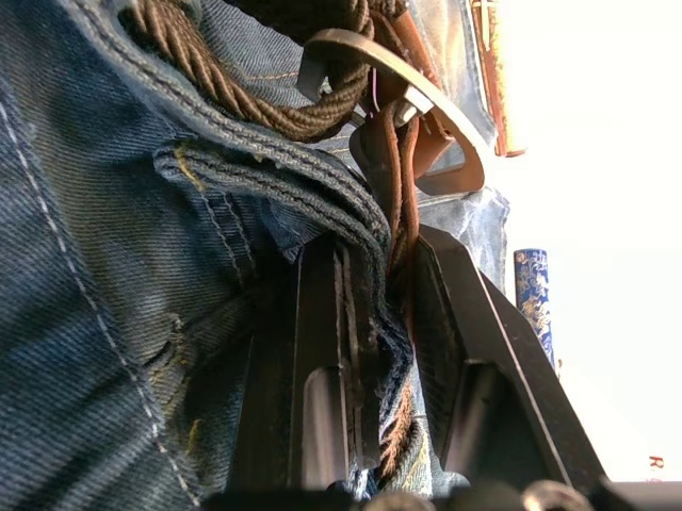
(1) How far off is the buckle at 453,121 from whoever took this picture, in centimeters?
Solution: 7.9 cm
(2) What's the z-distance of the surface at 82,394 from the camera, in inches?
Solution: 2.7 in
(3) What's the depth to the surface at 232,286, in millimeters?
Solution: 96 mm
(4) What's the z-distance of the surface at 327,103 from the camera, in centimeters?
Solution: 7.5 cm
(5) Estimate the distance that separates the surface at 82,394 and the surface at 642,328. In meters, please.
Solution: 0.674 m
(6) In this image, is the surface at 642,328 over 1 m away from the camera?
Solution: no
